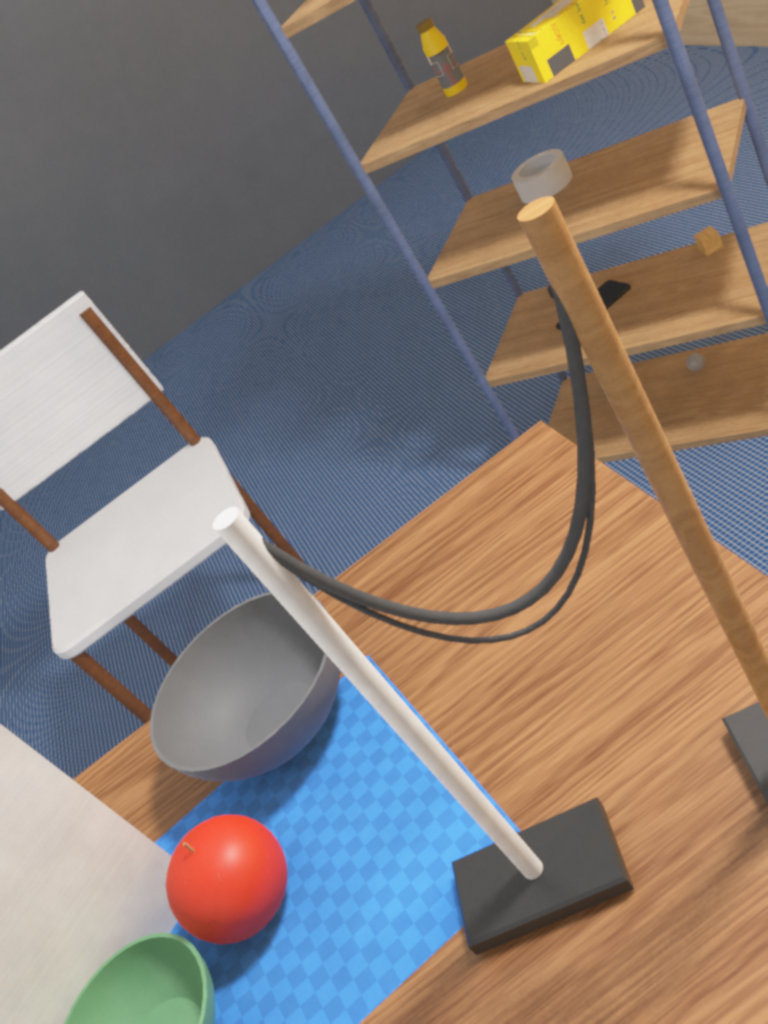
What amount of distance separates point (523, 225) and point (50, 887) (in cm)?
53.8

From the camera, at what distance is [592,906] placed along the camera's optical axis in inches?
21.66

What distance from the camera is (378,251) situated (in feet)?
11.742

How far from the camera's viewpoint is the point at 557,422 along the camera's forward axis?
219.4 centimetres

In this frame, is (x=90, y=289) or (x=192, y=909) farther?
(x=90, y=289)

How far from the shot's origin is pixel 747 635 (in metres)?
0.468

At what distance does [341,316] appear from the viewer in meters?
3.326

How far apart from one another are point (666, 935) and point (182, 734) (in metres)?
0.434

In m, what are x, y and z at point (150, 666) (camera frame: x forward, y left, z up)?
(2.390, 0.589, -0.390)

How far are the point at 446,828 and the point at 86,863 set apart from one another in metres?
0.250

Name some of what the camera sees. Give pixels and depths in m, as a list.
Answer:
- bowl [243,695]: 0.843 m

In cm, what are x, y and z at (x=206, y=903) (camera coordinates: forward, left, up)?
(62.0, 11.6, -25.6)

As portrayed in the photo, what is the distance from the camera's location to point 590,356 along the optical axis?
1.221 feet

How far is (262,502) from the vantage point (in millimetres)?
2684

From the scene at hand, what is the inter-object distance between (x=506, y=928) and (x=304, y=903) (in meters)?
0.168

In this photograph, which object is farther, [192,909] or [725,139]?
[725,139]

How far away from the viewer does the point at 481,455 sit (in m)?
2.289

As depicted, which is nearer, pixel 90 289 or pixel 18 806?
pixel 18 806
